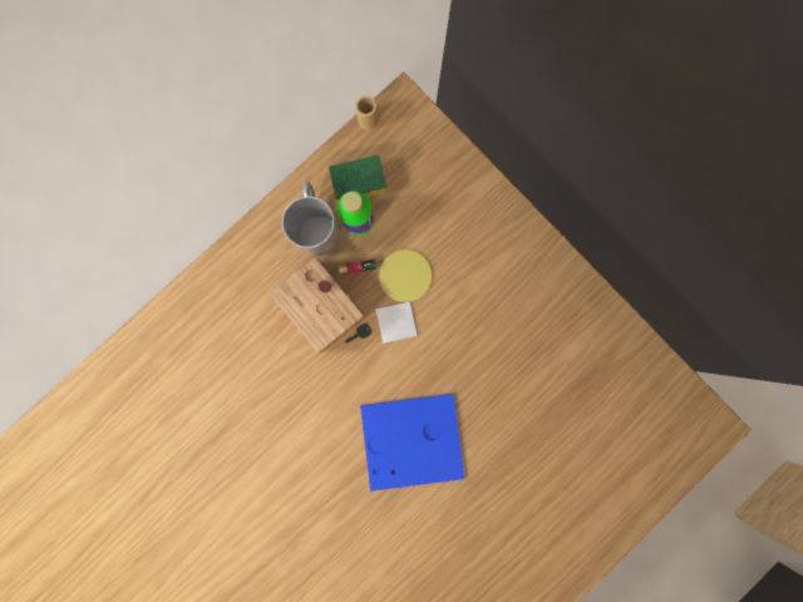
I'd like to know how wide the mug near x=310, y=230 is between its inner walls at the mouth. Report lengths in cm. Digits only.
7.6
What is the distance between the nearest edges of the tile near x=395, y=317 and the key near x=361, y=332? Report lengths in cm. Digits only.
1.5
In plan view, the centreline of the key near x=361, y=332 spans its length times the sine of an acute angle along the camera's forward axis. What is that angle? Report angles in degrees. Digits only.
30
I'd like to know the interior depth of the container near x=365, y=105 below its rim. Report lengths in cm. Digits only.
5.2
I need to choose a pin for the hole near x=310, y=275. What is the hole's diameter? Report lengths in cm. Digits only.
2.0
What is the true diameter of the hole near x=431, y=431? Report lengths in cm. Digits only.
3.1
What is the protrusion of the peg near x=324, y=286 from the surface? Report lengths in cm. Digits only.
1.3
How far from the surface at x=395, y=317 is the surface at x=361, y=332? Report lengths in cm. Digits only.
6.4
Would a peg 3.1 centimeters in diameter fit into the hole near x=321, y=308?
No
